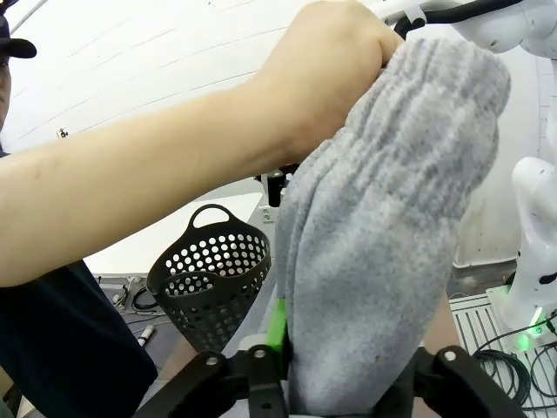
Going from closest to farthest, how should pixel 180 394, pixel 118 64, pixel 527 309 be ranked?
pixel 180 394
pixel 527 309
pixel 118 64

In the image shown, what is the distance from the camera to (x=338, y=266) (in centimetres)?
8.5

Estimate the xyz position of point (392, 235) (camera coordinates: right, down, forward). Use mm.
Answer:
(30, 6, 78)

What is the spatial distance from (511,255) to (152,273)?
7.113 feet

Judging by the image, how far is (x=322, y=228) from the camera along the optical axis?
0.09 meters

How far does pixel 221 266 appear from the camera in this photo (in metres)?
0.70

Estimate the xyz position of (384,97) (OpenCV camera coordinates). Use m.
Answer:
(0.030, -0.032, 0.081)

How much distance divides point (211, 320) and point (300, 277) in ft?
1.46

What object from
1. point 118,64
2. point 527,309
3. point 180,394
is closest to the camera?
point 180,394

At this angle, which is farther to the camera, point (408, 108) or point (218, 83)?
point (218, 83)

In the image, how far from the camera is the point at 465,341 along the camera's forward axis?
0.61m

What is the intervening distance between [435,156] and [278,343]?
0.08 metres

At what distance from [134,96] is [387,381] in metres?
2.05

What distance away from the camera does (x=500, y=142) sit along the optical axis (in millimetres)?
1439

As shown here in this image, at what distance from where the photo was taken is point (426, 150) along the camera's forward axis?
0.07 meters

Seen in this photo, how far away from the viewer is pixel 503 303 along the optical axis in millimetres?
637

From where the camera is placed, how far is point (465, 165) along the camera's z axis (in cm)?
7.1

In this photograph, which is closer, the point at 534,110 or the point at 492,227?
the point at 534,110

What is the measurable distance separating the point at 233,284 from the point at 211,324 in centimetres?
8.5

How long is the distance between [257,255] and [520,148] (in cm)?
172.2

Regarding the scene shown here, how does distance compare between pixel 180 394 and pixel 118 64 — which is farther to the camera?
pixel 118 64

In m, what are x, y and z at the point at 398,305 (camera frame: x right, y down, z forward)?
(0.033, 0.025, 0.080)

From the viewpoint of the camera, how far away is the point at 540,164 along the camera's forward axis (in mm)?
487
